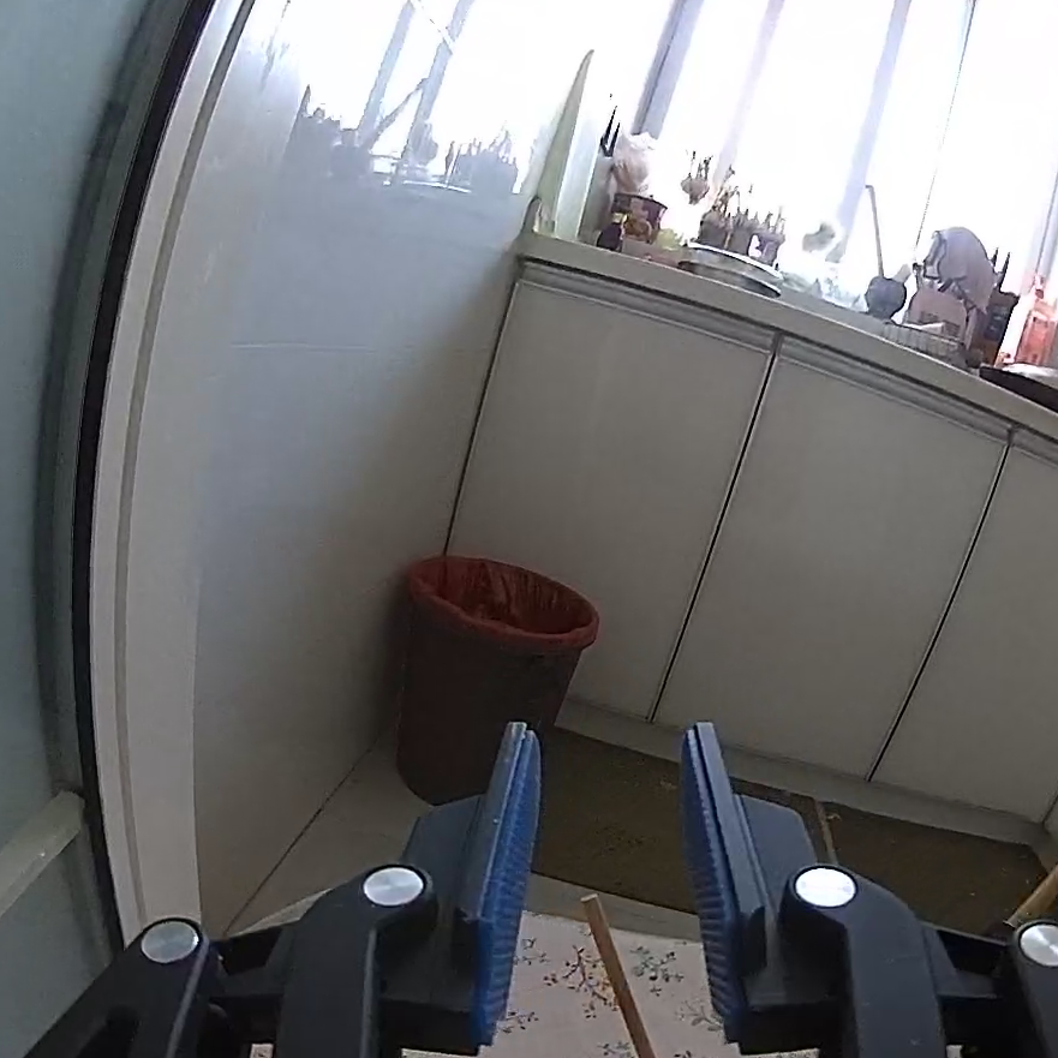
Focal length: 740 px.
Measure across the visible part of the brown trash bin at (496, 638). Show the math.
True size: about 21.8 cm
Edge pixels: (404, 677), (567, 685)
Size in pixels = sqrt((567 - 404)^2 + (685 - 677)^2) = 163 px
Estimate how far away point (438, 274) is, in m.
0.752
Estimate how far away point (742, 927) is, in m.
0.071
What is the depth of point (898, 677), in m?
1.158
